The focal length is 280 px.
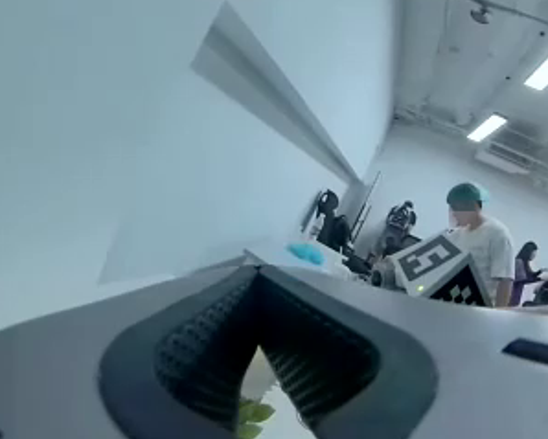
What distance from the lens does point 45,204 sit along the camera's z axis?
38.8 centimetres

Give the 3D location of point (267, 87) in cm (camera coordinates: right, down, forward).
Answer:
(-2.3, -56.0, 109.1)

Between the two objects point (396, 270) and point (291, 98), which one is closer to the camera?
point (396, 270)

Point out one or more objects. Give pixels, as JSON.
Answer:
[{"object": "green leaf", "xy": [256, 414]}]

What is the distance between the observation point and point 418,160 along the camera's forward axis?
4.507m

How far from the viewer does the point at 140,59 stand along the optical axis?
1.262 ft

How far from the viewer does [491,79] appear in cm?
258.7

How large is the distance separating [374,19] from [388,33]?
0.638 m

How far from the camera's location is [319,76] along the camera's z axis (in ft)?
3.651

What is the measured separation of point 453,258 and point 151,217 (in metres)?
0.907

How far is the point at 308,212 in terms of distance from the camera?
275.5cm

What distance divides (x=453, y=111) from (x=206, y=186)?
4318 mm

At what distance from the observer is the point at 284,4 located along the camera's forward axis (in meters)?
0.650

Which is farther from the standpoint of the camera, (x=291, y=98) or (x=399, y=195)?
(x=399, y=195)

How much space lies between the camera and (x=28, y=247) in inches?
15.69

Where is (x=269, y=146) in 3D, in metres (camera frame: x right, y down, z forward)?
(-0.022, -0.374, 1.395)

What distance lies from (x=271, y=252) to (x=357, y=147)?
5.531 feet

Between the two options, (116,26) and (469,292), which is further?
(116,26)
